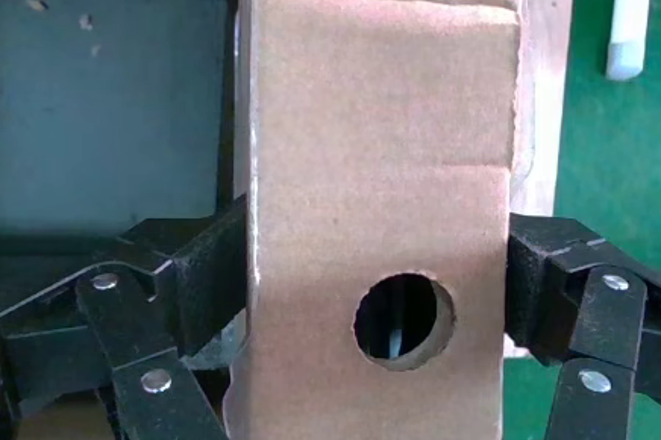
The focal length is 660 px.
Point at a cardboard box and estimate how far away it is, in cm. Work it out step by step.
Position in the image: (381, 11)
Opposite edges: (251, 148), (512, 161)
Size in the image = √((512 − 251)² + (161 − 148)²) = 261 px
True size ≈ 5.1 cm
Depth = focal length × true size ÷ size in the image = 660 × 5.1 ÷ 261 = 12.9 cm
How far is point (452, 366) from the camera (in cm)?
13.2
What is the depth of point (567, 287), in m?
0.12
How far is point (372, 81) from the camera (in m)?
0.12
